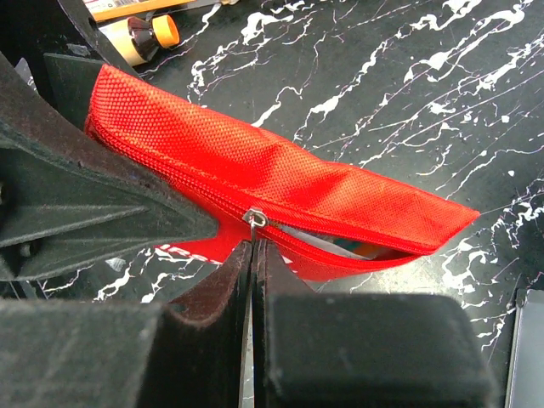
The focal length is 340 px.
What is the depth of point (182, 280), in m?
0.317
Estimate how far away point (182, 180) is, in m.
0.125
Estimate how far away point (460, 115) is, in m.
0.294
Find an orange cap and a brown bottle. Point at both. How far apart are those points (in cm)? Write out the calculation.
Orange cap: at (165, 29), depth ≈ 34.1 cm
Brown bottle: at (137, 37), depth ≈ 34.0 cm
Difference across the image ≈ 3.0 cm
Depth difference = 34.1 − 34.0 = 0.1 cm
Total distance = √(difference across the image² + depth difference²) = √(3.0² + 0.1²) = 3.0 cm
